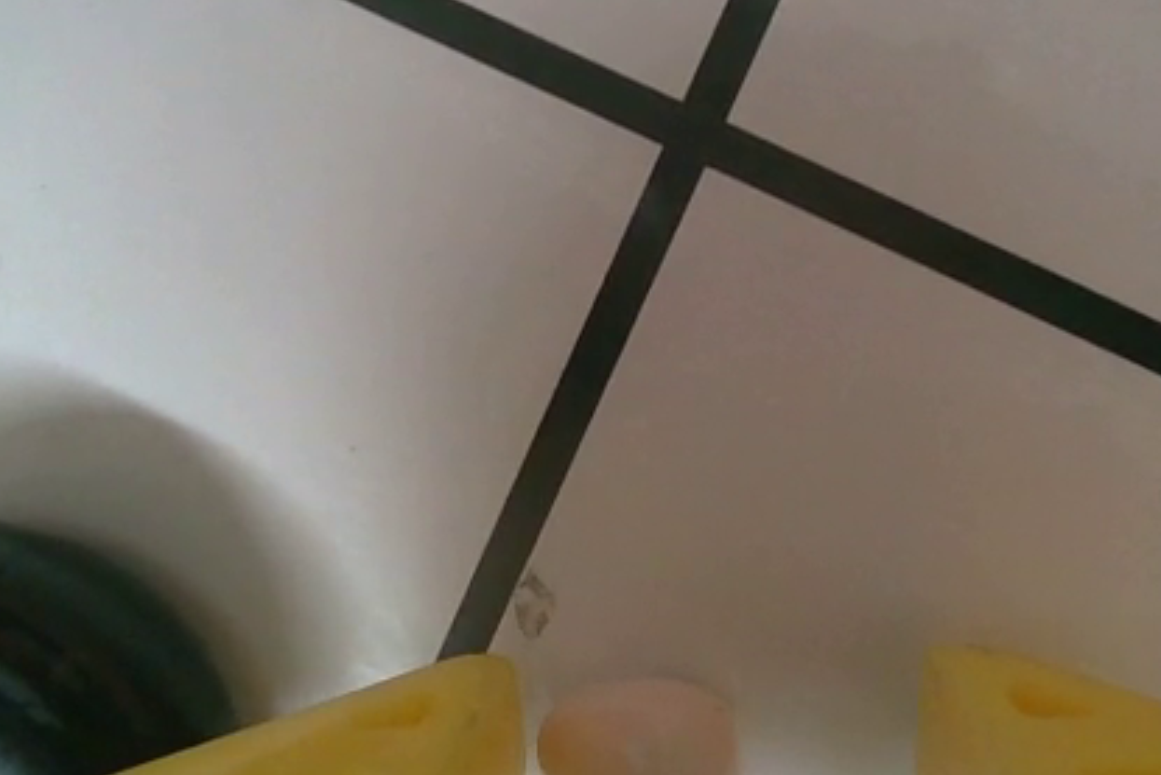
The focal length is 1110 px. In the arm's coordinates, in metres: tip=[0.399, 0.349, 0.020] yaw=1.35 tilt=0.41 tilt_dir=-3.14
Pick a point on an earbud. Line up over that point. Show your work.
Earbud: pixel (639, 742)
Spot straight below the gripper: (722, 685)
Error right in the image ≈ -0.007 m
Error up in the image ≈ -0.005 m
Image right, in the arm's axes = (cos(yaw), sin(yaw)) = (cos(1.35), sin(1.35)) = (0.219, 0.976)
Image up, in the arm's axes = (-sin(yaw), cos(yaw)) = (-0.976, 0.219)
Move = error right · image right + error up · image up = -0.007 · (0.219, 0.976) + (-0.005) · (-0.976, 0.219) = (0.003, -0.008) m
Target = tip + move = (0.399, 0.349) + (0.003, -0.008) = (0.402, 0.341) m
Length of the move = √(0.003² + (-0.008)²) = 0.009 m
Lined up before moving (within 0.02 m)? 0.009 < 0.02, so yes
